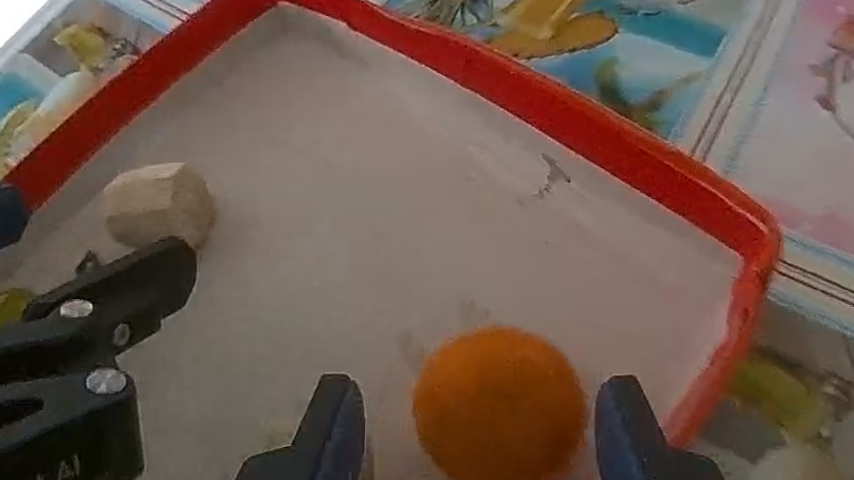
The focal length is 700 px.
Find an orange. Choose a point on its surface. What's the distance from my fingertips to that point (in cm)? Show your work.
Where the fingertips would meet: pixel (476, 405), depth ≈ 12.9 cm
Orange: pixel (497, 410), depth ≈ 13.6 cm
Forward = object depth - fingertip depth = 13.6 - 12.9 = 0.7 cm
Right of the fingertips ≈ 0.4 cm
Down from the fingertips ≈ 0.3 cm
Total distance = √(forward² + right² + down²) = √(0.7² + 0.4² + 0.3²) = 0.9 cm
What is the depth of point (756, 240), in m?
0.15
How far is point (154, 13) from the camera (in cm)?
27.3
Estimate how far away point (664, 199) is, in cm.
17.4
